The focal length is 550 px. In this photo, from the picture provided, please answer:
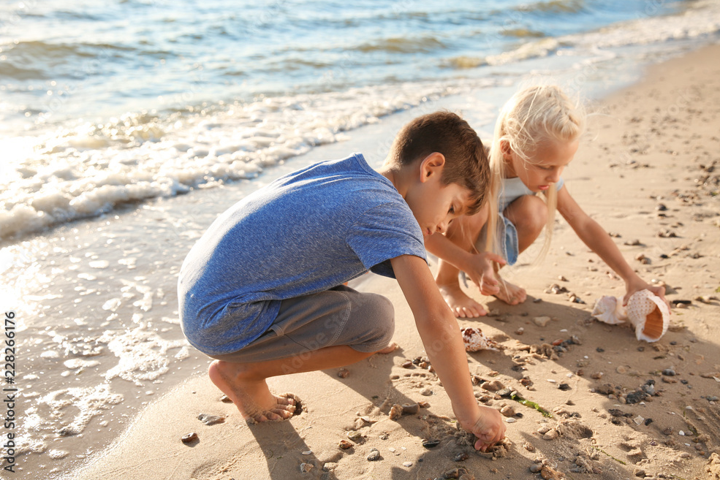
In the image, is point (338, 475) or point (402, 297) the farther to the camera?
point (402, 297)

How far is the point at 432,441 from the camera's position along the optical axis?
1.99 m

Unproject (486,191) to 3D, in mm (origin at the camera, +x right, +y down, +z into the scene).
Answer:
(516, -197, 2267)

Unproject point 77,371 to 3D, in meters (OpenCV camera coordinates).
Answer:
(-1.27, 0.59, 2.49)

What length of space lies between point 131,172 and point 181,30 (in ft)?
24.0

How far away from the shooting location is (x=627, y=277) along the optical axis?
9.21ft

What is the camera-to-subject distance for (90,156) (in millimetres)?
5159

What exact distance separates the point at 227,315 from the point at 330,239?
0.46m

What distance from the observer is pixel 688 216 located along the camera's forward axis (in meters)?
3.72

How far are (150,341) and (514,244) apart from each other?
1.95 m

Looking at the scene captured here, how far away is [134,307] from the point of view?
2994 mm

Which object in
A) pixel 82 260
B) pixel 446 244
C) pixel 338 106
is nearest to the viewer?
pixel 446 244

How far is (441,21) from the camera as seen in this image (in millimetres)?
14465

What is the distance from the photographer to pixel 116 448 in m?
2.08

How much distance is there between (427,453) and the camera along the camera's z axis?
194 centimetres

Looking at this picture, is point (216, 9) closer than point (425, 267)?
No

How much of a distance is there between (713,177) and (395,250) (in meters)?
3.64

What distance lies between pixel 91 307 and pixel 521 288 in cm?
235

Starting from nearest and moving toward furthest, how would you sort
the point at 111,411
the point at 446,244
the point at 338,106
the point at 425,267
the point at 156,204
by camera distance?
1. the point at 425,267
2. the point at 111,411
3. the point at 446,244
4. the point at 156,204
5. the point at 338,106

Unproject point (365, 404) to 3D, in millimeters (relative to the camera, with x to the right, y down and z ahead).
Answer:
(24, 675, 2277)

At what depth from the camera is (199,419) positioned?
2.23 metres

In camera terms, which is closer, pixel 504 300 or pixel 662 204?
pixel 504 300

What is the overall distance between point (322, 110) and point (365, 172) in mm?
5324
